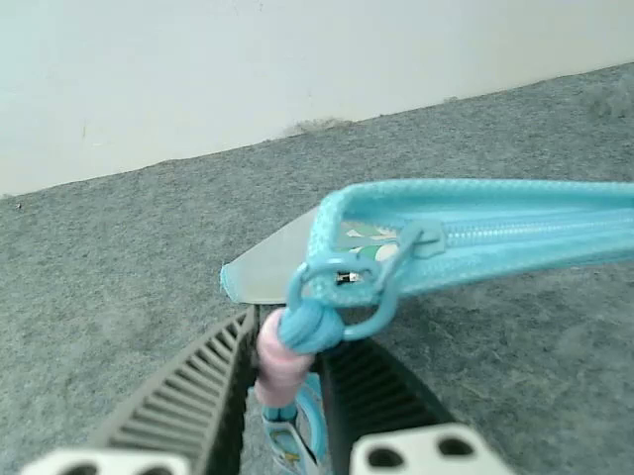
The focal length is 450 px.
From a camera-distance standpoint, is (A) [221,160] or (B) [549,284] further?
(A) [221,160]

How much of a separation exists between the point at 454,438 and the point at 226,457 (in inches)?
1.63

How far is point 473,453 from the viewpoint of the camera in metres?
0.071

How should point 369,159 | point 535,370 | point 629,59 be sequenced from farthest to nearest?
point 629,59
point 369,159
point 535,370

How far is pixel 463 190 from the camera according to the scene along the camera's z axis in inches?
4.14

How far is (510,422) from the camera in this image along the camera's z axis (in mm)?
220

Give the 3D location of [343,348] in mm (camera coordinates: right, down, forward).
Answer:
(6, 26, 106)

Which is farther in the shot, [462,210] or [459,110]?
[459,110]

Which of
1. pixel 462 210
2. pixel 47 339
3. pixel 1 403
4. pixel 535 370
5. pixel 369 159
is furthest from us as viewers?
pixel 369 159

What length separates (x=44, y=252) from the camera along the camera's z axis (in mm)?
380

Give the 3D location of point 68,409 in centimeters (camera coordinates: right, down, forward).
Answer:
(-14.4, 9.9, 26.1)

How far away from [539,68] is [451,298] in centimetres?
32.5

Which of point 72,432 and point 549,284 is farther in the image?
point 549,284

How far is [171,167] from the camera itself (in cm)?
45.6

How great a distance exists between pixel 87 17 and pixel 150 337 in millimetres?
272

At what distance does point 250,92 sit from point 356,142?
4.49 inches

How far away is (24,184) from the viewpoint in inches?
17.88

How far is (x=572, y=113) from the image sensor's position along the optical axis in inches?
16.86

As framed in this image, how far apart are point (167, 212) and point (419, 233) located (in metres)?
0.337

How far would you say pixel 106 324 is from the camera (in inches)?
12.12

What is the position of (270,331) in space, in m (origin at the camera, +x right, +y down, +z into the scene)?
(-0.011, 0.022, 0.108)

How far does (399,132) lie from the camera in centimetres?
44.7

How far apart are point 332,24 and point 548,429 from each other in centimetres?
35.8
